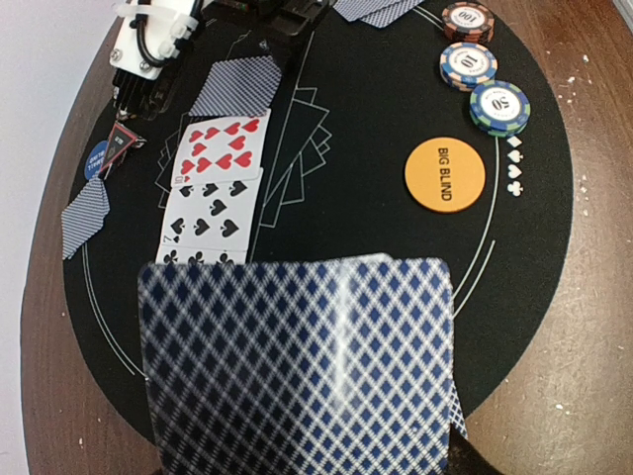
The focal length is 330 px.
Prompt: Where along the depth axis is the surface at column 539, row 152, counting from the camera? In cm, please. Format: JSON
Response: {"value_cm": 17.3}

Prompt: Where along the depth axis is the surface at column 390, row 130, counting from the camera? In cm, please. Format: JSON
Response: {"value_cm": 20.6}

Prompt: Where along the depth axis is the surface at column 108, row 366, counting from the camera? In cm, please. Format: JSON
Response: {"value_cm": 24.0}

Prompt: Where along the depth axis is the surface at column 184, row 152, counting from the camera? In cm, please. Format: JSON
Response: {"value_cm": 25.5}

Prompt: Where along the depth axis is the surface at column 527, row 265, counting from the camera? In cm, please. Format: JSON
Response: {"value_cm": 16.3}

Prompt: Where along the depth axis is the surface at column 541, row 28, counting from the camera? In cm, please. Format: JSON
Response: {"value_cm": 18.9}

